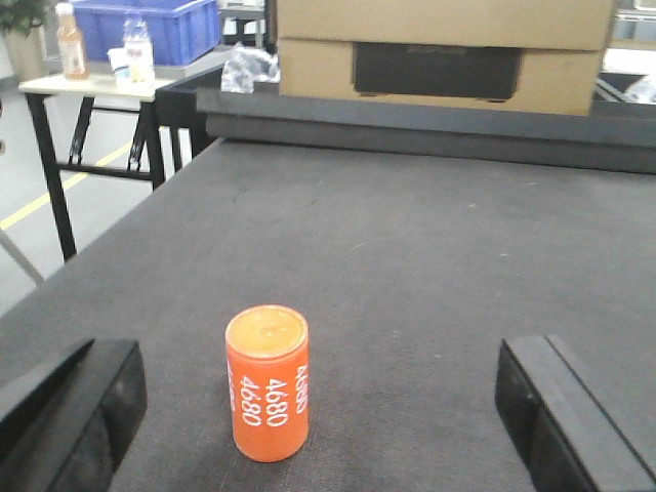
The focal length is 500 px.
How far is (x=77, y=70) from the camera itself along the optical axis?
141.0 centimetres

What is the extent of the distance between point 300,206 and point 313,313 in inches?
8.27

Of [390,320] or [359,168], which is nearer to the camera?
[390,320]

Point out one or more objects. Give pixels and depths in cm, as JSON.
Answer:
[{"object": "can", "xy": [268, 383], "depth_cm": 27.6}, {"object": "cardboard boxes", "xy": [441, 52], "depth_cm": 73.9}, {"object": "crate", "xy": [169, 26], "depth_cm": 138.8}]

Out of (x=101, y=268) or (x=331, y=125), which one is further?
(x=331, y=125)

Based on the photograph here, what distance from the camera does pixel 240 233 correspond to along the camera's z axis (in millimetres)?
559

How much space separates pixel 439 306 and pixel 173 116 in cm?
100.7

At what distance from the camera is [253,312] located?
0.302 meters

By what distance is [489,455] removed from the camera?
0.312 metres

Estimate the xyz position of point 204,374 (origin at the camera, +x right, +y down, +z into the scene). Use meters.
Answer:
(-0.083, 0.110, 0.370)

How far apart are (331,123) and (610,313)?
18.64 inches

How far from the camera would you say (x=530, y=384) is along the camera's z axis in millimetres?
95

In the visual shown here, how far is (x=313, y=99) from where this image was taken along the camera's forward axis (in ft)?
2.528

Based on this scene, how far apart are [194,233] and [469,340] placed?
1.017 ft

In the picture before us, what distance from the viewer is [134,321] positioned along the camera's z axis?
1.392ft

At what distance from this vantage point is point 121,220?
1.943 feet

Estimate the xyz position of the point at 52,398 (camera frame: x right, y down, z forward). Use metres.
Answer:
(-0.048, 0.031, 0.092)

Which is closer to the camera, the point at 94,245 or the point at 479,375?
the point at 479,375
